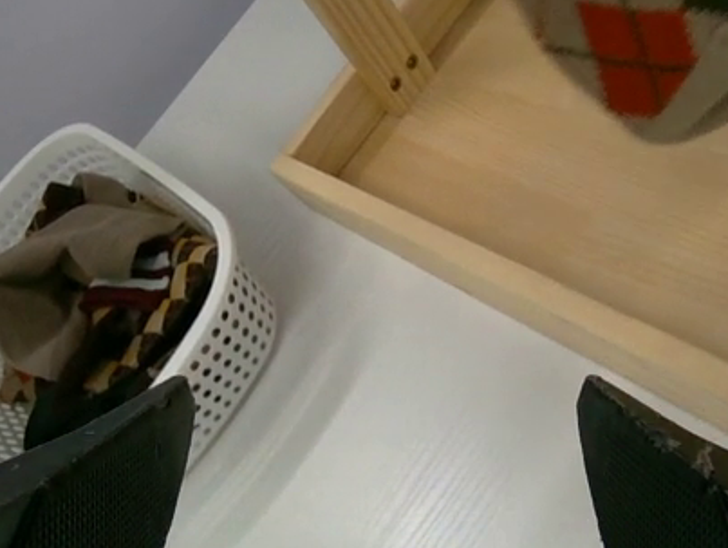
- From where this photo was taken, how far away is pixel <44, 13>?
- Pixel <44, 13> appears at a camera distance of 70.8 cm.
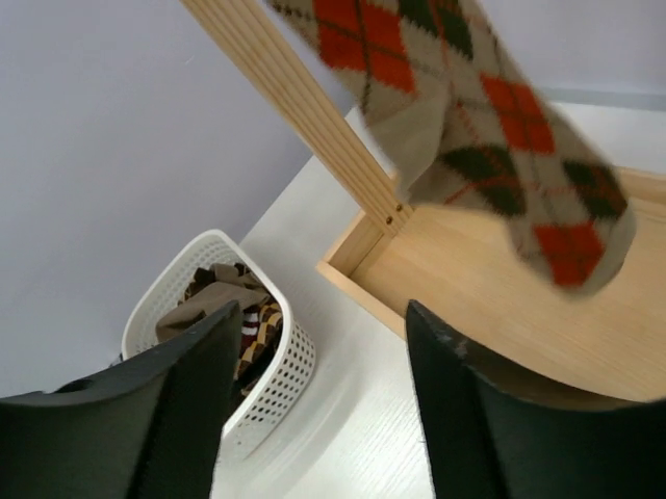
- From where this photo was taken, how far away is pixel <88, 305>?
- Pixel <88, 305> appears at a camera distance of 72.8 cm.
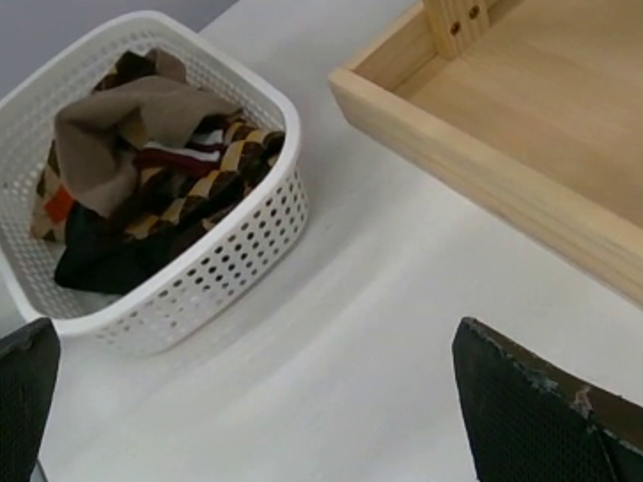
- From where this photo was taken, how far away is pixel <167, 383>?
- Pixel <167, 383> appears at a camera distance of 49.0 cm.
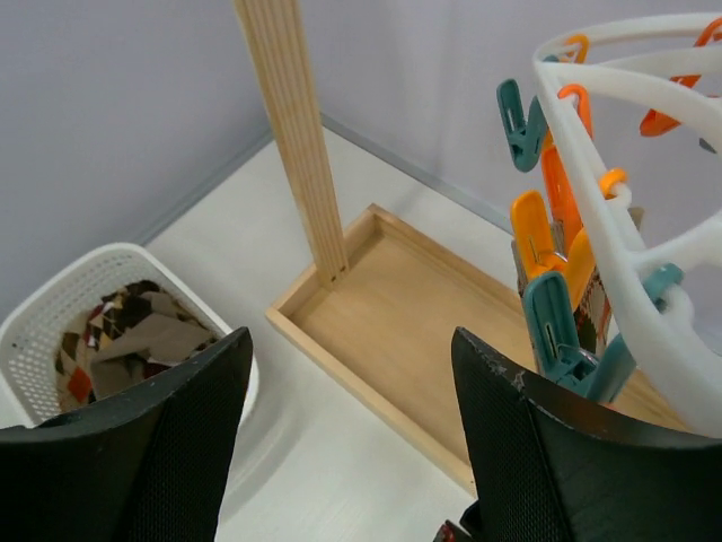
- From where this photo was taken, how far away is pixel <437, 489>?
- Pixel <437, 489> appears at a camera distance of 52.8 cm.
